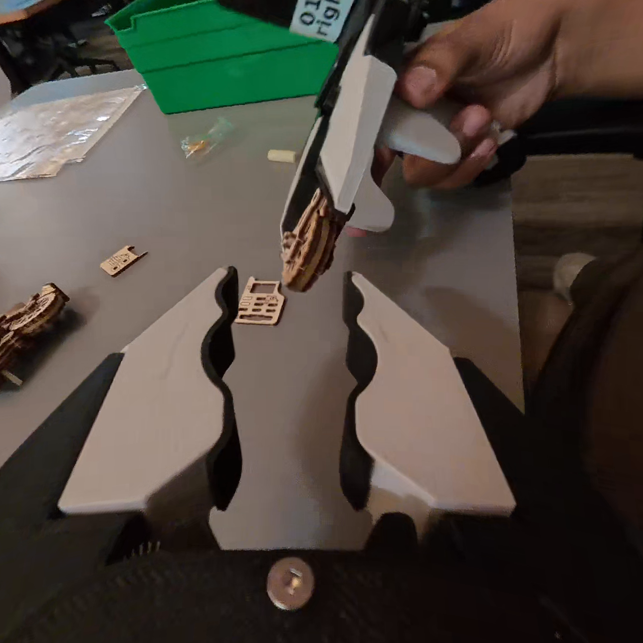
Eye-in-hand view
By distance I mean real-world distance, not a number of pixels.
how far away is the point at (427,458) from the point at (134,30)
19.7 inches
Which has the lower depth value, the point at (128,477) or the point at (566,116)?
The point at (128,477)
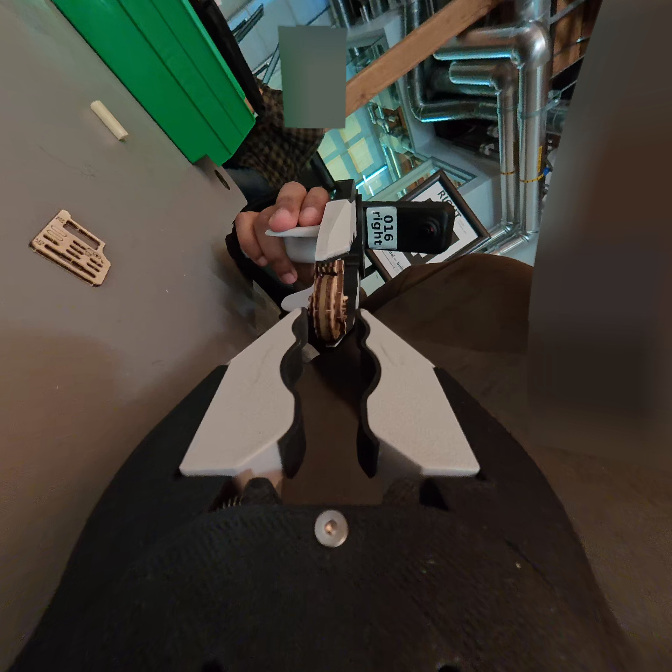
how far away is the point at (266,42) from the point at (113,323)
266.2 inches
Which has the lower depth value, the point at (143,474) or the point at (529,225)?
The point at (143,474)
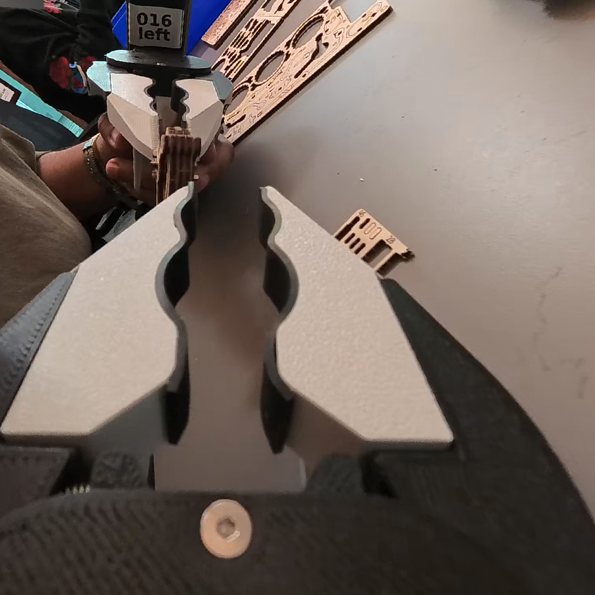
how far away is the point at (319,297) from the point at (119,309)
1.6 inches
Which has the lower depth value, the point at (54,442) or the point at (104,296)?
The point at (54,442)
